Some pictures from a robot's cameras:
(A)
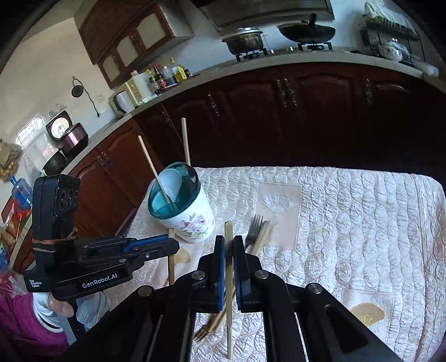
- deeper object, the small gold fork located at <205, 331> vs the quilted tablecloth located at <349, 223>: quilted tablecloth
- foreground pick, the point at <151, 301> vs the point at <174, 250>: point at <151, 301>
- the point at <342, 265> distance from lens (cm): 22.5
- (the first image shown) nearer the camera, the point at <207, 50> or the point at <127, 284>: point at <127, 284>
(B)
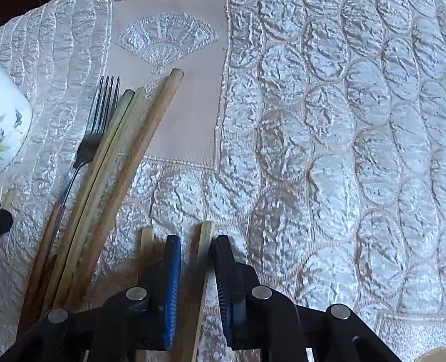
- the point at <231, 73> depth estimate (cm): 15.4
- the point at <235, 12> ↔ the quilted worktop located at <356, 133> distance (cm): 11.0
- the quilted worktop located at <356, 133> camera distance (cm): 13.2
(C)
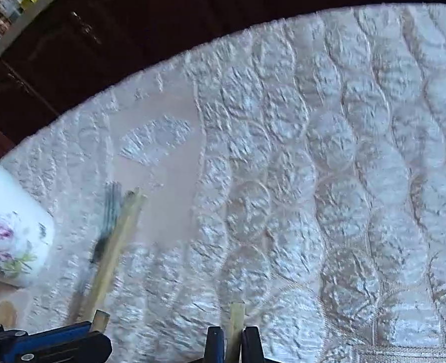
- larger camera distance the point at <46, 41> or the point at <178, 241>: point at <46, 41>
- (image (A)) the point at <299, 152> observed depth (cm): 90.8
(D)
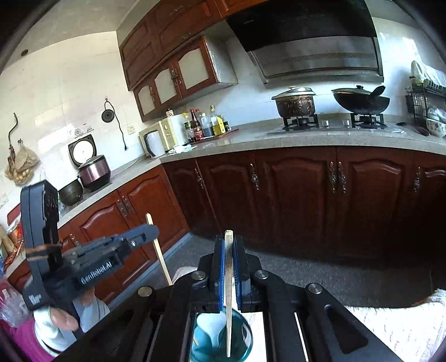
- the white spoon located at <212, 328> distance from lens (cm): 25.5
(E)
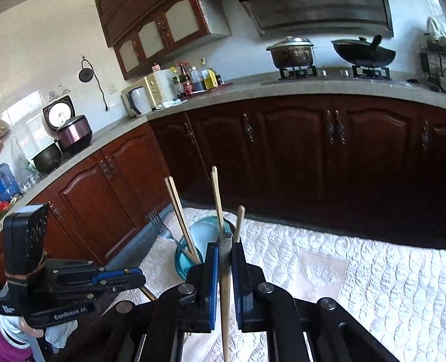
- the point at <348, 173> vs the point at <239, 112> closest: point at <348, 173>
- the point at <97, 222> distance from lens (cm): 110.0
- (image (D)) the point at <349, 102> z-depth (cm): 57.6
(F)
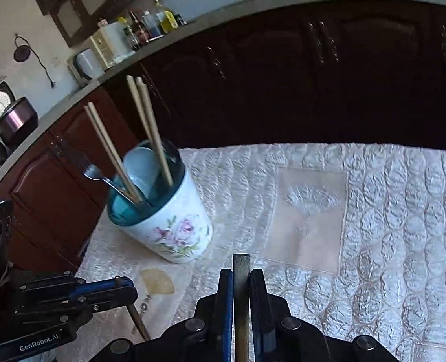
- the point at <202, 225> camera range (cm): 32.3
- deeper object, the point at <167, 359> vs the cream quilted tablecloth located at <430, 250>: cream quilted tablecloth located at <430, 250>
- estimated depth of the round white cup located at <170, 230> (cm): 28.0
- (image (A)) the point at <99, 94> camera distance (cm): 124.0
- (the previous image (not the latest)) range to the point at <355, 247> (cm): 30.1
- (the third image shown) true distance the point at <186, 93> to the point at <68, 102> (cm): 100.8
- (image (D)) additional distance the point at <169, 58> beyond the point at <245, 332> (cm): 82.6
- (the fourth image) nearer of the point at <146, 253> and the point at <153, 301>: point at <153, 301>
